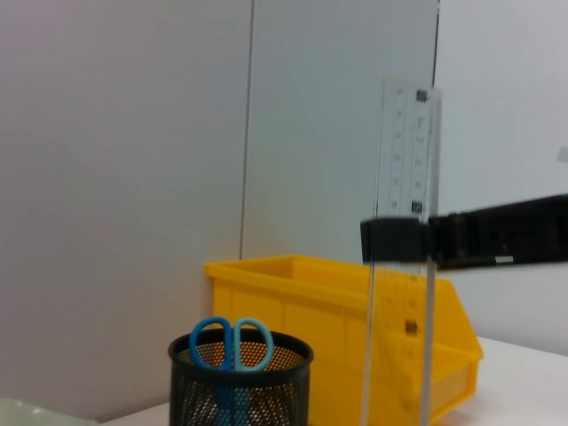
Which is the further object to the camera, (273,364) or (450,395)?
(450,395)

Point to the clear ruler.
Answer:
(397,293)

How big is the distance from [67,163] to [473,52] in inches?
25.15

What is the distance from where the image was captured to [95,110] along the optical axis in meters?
0.412

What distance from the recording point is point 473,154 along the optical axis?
2.653ft

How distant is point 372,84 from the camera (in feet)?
2.339

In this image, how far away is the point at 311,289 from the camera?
0.423 m

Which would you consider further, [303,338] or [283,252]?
[283,252]

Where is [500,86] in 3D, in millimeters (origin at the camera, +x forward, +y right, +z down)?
(786, 319, -186)

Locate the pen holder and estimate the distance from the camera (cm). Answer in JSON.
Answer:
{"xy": [239, 385], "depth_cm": 27.0}

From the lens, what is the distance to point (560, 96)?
0.737 meters

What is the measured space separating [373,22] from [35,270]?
51.8 cm

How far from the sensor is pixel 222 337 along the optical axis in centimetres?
34.2

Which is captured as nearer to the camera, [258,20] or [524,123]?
[258,20]

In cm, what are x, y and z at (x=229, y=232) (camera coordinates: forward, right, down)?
(53.0, -4.8, 1.6)

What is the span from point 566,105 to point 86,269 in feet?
2.127

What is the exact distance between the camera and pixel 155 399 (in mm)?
476

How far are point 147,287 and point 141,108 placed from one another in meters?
0.149

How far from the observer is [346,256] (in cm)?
69.6
